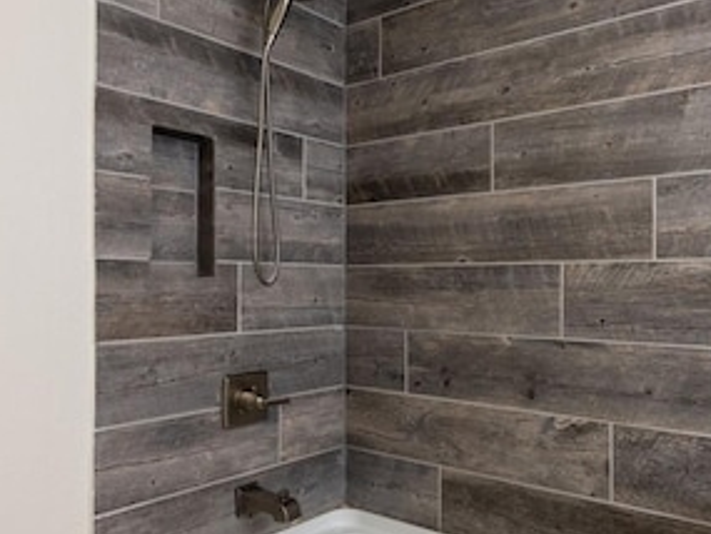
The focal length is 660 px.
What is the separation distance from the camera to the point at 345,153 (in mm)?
2190

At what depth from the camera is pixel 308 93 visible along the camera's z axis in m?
2.09

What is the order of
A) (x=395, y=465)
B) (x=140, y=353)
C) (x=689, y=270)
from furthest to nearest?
1. (x=395, y=465)
2. (x=140, y=353)
3. (x=689, y=270)

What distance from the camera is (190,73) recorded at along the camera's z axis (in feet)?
5.92

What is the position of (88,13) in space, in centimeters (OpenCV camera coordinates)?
(-59, -57, 163)

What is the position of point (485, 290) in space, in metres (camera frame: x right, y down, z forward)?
(0.37, 0.07, 1.80)

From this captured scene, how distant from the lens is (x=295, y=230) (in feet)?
6.67

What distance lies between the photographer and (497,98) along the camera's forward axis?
1786 mm

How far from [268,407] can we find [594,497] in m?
0.92

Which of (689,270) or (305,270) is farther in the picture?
(305,270)

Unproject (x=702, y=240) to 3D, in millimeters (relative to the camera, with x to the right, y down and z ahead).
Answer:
(793, -59, 1393)

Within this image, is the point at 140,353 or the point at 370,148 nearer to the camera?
the point at 140,353

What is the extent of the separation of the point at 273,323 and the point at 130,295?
428 mm

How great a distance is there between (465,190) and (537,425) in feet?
2.24

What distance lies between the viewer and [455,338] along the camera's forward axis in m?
1.87

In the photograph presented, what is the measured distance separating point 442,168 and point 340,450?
0.96m

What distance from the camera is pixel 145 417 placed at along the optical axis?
1698 millimetres

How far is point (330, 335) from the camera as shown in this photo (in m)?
2.13

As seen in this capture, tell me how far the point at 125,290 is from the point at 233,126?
538 millimetres

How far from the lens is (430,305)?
193cm

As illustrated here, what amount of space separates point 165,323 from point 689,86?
4.58 ft

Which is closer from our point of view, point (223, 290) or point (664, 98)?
point (664, 98)

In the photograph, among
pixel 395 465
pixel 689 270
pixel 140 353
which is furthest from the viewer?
pixel 395 465
